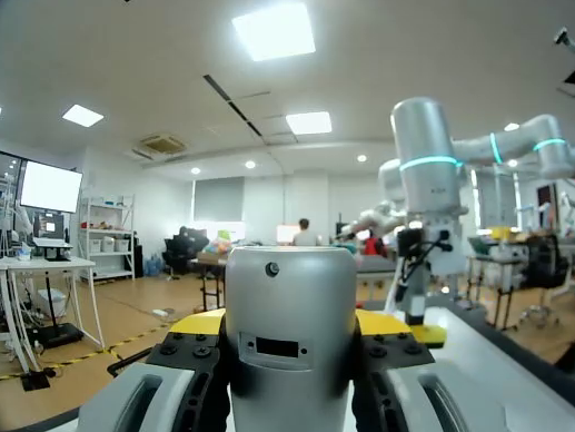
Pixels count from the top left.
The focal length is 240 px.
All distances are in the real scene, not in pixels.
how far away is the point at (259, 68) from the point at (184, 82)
0.88 meters
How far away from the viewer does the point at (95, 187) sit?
3.49 meters
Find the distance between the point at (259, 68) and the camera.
2.06 meters
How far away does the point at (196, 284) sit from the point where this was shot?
4.29 meters
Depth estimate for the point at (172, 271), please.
4.84 meters
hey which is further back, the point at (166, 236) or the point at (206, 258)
The point at (166, 236)
